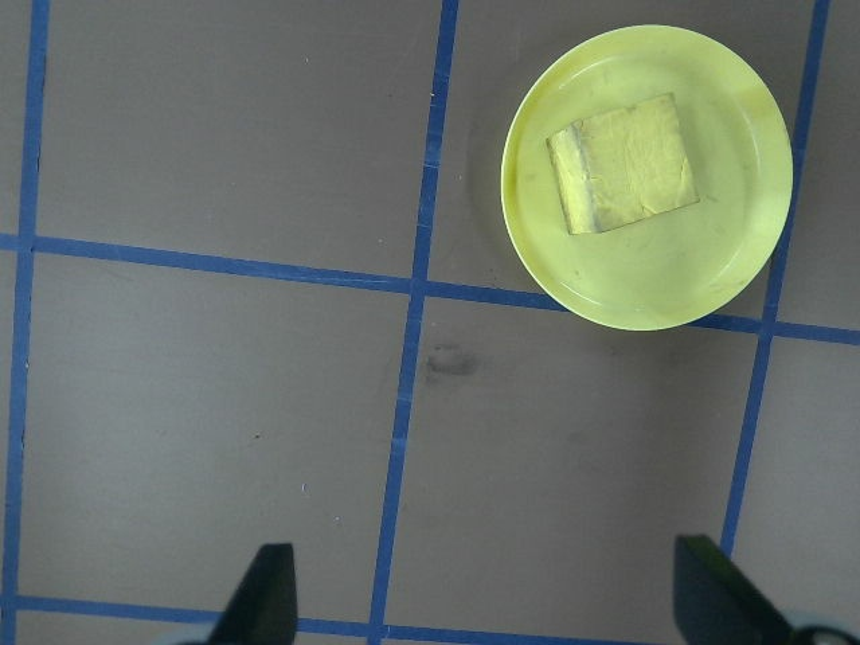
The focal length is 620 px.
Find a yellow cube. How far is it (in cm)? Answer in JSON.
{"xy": [622, 163], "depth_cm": 33.7}
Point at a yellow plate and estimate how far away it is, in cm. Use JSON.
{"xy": [733, 254], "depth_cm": 40.4}
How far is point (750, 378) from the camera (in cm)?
42.1
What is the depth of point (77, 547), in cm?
40.6
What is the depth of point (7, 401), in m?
0.391
